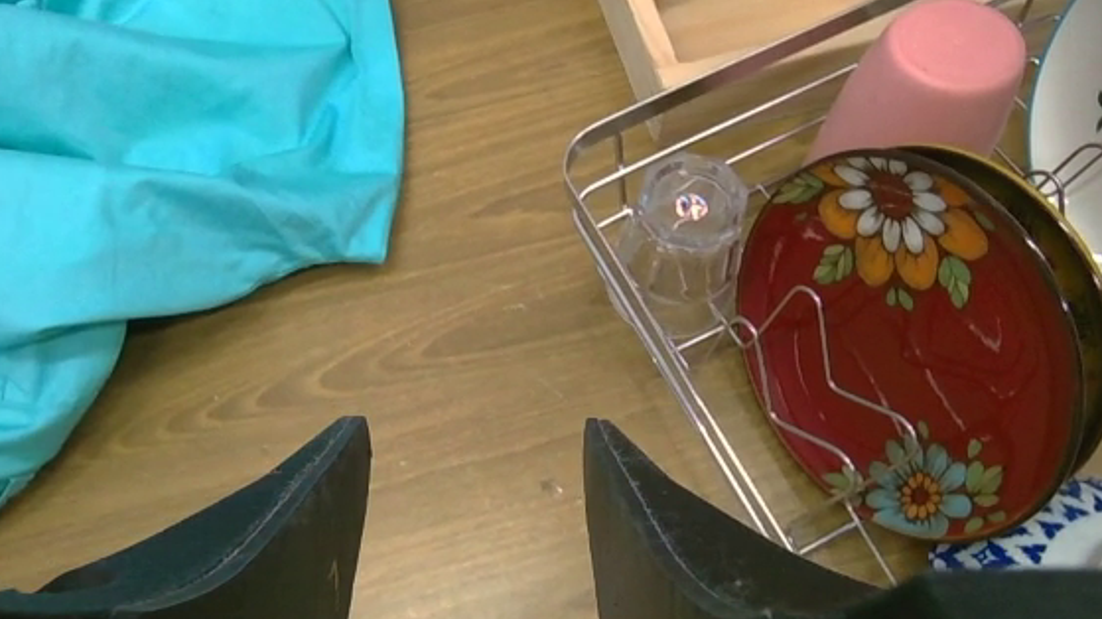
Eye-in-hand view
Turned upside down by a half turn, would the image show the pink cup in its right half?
no
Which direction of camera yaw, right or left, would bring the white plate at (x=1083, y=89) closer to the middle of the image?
right
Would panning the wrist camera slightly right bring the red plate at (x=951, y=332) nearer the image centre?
yes
